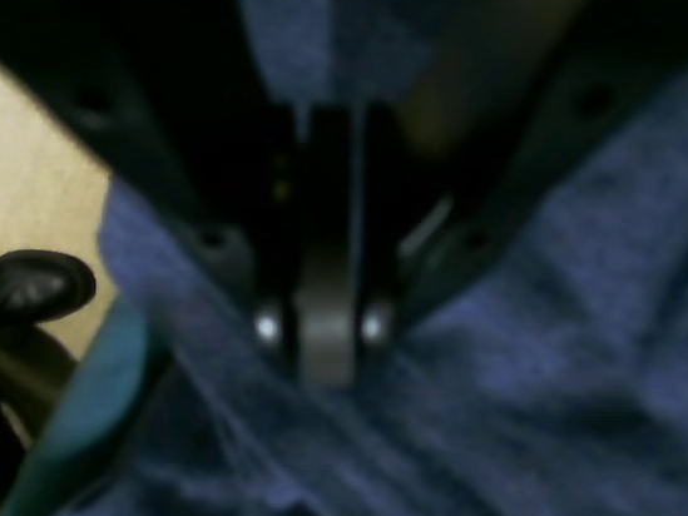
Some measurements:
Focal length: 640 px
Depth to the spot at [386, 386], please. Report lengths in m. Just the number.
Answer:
0.134
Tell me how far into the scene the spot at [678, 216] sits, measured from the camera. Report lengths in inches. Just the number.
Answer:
4.6
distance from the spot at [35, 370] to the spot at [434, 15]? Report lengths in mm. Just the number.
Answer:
1115
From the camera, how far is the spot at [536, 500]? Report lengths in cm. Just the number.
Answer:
12.6
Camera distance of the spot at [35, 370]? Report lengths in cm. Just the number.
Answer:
108.5
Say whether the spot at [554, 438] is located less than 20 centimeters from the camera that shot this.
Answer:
yes
